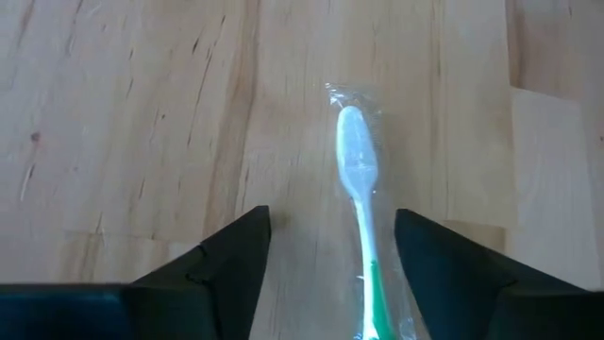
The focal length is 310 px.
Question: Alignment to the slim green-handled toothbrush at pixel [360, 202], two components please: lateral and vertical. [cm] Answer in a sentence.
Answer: You point straight at the slim green-handled toothbrush at pixel [360, 202] after moving 1.0 cm right and 0.8 cm up.

